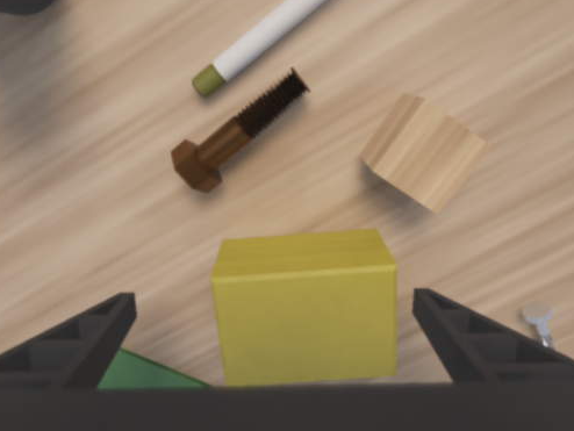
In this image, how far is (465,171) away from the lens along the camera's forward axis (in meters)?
0.128

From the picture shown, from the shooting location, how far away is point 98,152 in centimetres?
14.9

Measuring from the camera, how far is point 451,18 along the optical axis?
0.137 metres

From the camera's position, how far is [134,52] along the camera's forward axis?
0.139 meters

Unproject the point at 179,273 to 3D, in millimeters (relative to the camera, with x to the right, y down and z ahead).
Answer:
(-40, 22, 164)

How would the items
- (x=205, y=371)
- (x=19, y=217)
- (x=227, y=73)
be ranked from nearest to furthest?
1. (x=227, y=73)
2. (x=19, y=217)
3. (x=205, y=371)

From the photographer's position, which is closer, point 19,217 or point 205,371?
point 19,217

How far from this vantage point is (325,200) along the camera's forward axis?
0.156 metres

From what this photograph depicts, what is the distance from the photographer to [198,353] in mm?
176

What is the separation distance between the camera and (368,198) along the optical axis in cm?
15.5

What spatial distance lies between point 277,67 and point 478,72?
0.212ft

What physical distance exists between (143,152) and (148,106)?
0.016 meters

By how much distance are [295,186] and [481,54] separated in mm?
73

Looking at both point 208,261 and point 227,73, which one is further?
point 208,261

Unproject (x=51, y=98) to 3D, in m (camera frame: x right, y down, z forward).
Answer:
(-0.077, -0.038, 0.143)

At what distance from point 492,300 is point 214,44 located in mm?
137

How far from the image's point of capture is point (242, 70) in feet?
0.462
